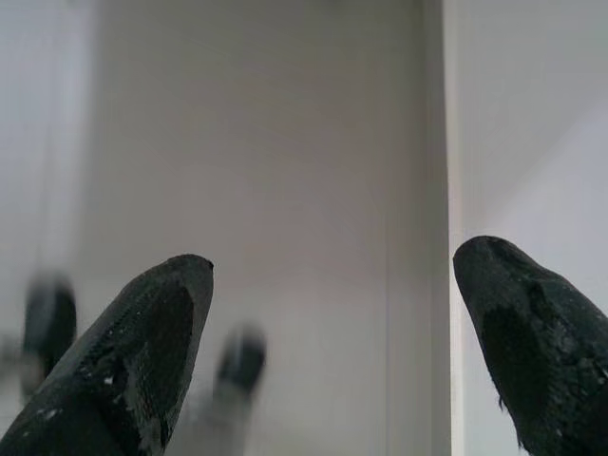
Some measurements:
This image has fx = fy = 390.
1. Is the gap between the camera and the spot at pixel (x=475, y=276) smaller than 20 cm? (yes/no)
Yes
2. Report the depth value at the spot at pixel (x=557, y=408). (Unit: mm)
It's 63 mm away.
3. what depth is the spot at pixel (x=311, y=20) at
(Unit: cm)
90.0 cm from the camera.
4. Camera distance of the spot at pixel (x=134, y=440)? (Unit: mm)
It's 65 mm away.
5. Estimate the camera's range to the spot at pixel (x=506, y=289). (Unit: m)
0.075 m, roughly.
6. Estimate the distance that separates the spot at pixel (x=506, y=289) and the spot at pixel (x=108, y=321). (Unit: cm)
They're about 7.4 cm apart.
